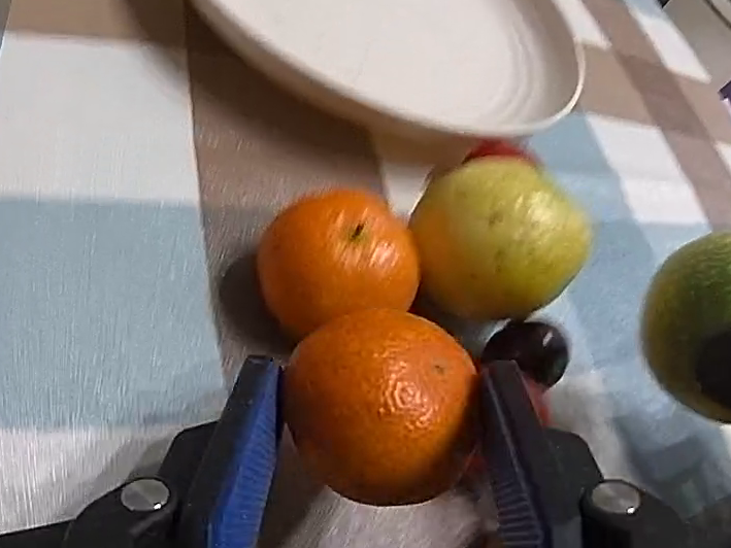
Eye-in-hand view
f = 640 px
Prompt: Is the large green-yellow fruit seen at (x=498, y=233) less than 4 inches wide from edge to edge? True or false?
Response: true

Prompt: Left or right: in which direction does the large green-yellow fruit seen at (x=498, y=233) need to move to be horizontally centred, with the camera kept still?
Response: left

